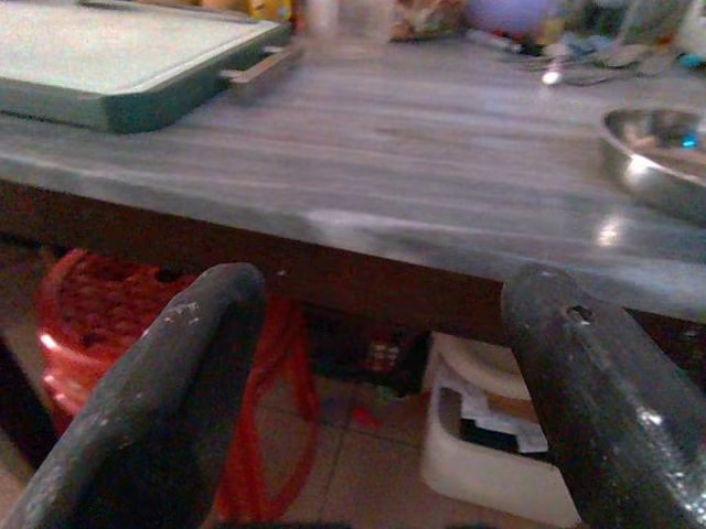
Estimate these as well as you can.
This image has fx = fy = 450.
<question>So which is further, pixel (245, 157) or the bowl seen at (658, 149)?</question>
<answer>bowl seen at (658, 149)</answer>
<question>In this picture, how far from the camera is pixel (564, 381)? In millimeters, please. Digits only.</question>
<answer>73</answer>
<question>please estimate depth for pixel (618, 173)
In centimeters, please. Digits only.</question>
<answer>25.6</answer>
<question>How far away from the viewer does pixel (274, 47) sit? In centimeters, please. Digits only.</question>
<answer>40.0</answer>
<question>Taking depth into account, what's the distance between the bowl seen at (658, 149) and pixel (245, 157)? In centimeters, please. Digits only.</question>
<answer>27.0</answer>
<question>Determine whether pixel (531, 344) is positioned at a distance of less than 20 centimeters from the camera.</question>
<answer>Yes</answer>
